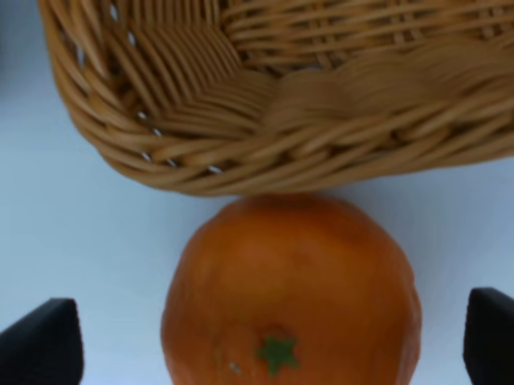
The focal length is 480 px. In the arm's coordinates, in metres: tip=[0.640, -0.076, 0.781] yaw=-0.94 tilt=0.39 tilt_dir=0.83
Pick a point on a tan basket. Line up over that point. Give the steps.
Tan basket: at (201, 96)
Where the gripper would land: (274, 319)
Offset right in the picture ≈ -0.020 m
Offset up in the picture ≈ 0.056 m
Picture right, in the arm's axes = (cos(yaw), sin(yaw)) = (cos(-0.94), sin(-0.94)) = (0.590, -0.808)
Picture up, in the arm's axes = (-sin(yaw), cos(yaw)) = (0.808, 0.590)
Move = offset right * picture right + offset up * picture up = -0.020 * (0.590, -0.808) + 0.056 * (0.808, 0.590) = (0.033, 0.049) m
New position = tip + move = (0.640, -0.076) + (0.033, 0.049) = (0.673, -0.027) m
Length of the move = sqrt(0.033^2 + 0.049^2) = 0.059 m
Lined up before moving (within 0.02 m)? 0.059 >= 0.02, so no
